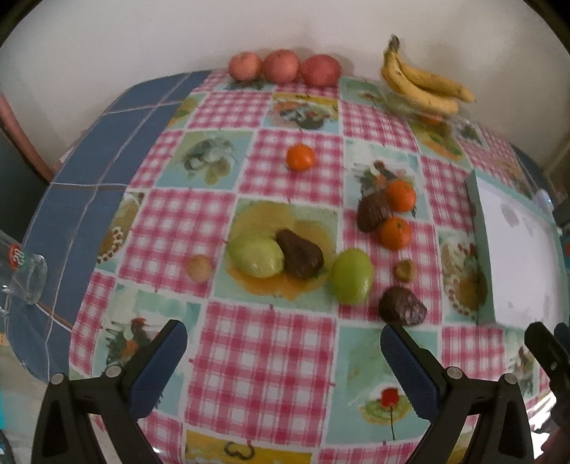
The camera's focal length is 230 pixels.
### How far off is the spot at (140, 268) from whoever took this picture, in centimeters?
Close to 22cm.

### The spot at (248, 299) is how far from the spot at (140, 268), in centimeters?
About 13cm apart.

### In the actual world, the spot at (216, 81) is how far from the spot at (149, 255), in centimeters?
Close to 40cm.

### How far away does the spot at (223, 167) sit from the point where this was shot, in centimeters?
That's 28cm.

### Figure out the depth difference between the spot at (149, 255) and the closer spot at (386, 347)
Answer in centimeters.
The spot at (149, 255) is farther by 13cm.

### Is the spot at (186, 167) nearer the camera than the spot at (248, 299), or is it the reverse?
The spot at (248, 299), it seems.

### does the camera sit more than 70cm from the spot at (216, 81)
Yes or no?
no

